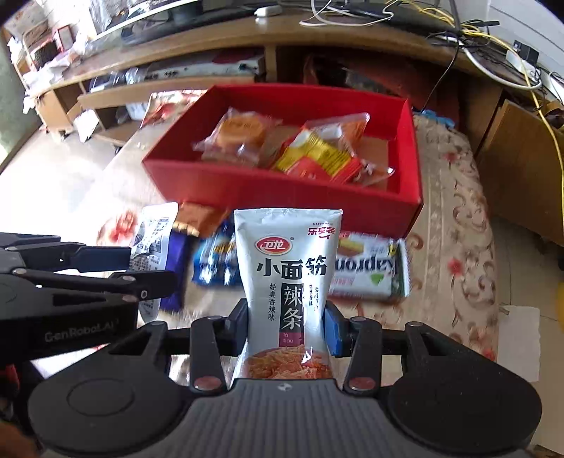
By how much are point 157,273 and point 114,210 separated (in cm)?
22.9

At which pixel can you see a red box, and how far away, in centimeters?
(282, 190), 23.0 centimeters

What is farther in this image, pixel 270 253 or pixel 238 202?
pixel 238 202

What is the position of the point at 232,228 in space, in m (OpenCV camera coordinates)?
(-0.053, -0.016, 0.263)

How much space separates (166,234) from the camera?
166 millimetres

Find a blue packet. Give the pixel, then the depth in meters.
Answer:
(215,264), 0.241 meters

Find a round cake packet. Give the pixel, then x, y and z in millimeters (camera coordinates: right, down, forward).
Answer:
(240, 136), at (-47, -114, 257)

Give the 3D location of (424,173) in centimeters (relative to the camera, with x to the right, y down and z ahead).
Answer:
(17.9, -9.1, 29.5)

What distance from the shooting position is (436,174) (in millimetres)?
291

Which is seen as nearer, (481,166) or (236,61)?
(481,166)

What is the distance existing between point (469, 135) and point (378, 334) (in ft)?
1.82

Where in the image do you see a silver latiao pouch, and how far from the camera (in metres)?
[287,275], 0.143 metres

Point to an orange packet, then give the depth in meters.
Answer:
[199, 215], 0.269 meters

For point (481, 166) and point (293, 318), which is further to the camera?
point (481, 166)

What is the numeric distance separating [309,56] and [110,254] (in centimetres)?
46.0

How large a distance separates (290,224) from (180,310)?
151 mm

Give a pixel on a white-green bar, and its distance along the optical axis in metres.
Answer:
(370, 271), 0.220 metres

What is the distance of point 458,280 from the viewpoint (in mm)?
222

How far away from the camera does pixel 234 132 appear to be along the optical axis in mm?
259

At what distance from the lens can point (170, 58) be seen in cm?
47.2

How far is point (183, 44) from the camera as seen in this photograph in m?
0.35

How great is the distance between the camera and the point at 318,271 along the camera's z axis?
142 mm

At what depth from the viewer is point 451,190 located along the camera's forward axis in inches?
10.93
